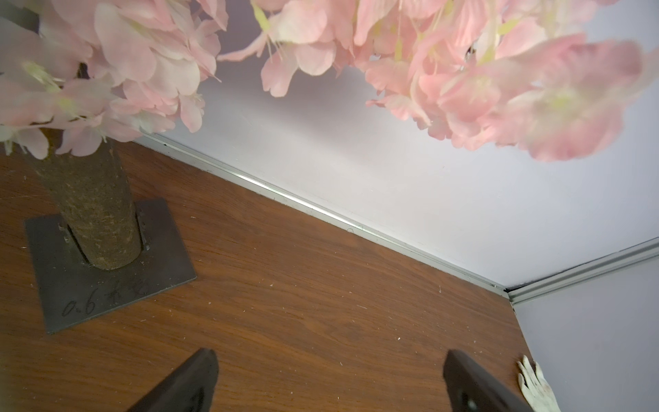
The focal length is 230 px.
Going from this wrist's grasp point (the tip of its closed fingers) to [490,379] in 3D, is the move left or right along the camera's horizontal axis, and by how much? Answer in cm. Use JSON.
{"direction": "right", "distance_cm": 5.2}

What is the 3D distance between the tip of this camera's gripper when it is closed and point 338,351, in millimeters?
305

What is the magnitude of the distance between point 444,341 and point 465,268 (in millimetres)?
235

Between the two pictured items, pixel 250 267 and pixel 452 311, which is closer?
pixel 250 267

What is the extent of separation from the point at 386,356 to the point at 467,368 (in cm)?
36.4

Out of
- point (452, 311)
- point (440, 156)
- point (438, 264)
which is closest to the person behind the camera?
point (440, 156)

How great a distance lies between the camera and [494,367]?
492 millimetres

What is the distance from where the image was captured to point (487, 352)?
50.8 cm

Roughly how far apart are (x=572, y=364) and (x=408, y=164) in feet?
1.98

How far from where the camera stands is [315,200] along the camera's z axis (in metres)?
0.51

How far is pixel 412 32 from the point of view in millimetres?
92

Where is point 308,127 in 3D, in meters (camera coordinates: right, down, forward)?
(-0.035, -0.142, 0.392)

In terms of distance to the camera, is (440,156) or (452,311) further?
(452,311)

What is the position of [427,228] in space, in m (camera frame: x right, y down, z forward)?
(0.225, 0.025, 0.533)

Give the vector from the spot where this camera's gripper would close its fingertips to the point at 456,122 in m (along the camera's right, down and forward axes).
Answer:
(0.055, -0.089, 0.004)

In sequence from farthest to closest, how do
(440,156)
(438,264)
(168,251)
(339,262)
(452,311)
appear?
(438,264) > (452,311) > (339,262) > (440,156) > (168,251)

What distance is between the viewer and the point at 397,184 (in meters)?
0.46

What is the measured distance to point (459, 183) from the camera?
0.44 meters

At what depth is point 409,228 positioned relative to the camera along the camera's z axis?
53.9 centimetres

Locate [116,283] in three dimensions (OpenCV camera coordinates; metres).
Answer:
(-0.261, 0.075, 0.281)

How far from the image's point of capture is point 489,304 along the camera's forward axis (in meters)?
0.60

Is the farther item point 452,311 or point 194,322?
point 452,311

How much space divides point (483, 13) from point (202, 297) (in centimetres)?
37.3

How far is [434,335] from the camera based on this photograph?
1.523 ft

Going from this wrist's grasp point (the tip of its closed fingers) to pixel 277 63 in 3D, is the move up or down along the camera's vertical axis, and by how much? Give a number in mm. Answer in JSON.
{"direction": "up", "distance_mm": 116}

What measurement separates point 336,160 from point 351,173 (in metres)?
0.04

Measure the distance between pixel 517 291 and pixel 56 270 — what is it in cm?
95.3
